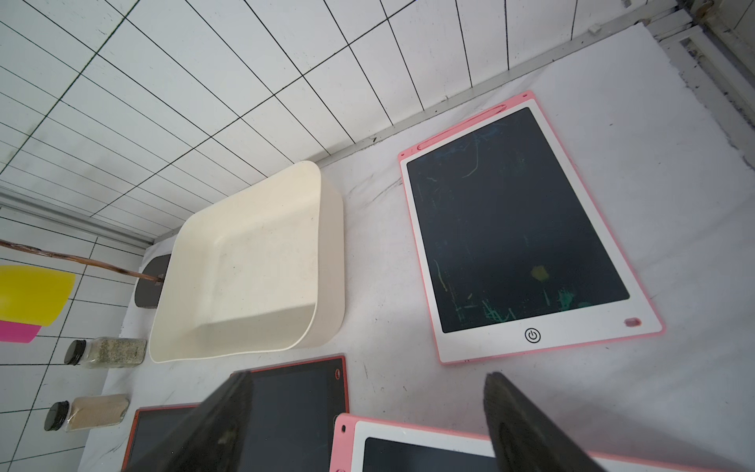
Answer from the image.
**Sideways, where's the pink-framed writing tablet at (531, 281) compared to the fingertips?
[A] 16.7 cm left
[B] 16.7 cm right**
B

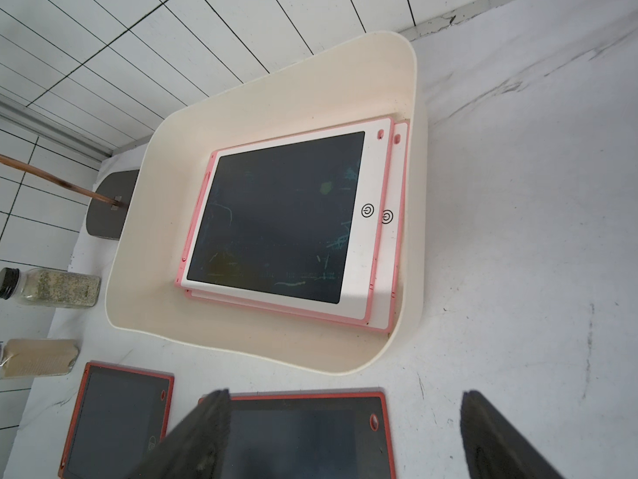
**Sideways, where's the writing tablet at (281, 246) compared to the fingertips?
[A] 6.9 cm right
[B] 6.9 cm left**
B

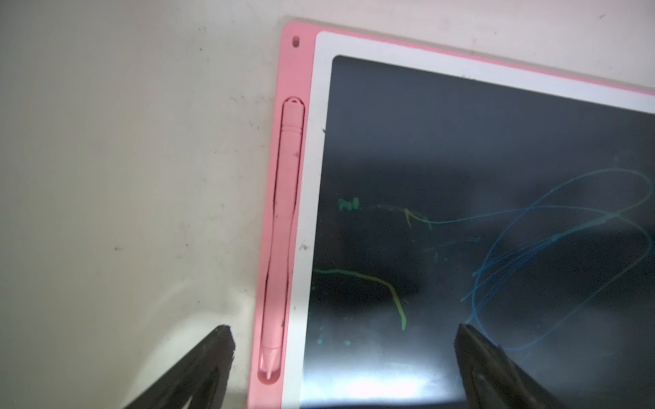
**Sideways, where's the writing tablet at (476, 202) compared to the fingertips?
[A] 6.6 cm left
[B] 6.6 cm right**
B

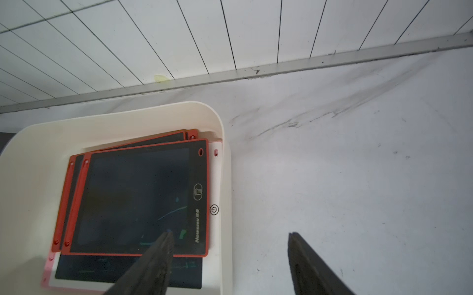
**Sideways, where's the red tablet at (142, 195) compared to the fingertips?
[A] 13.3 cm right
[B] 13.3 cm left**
B

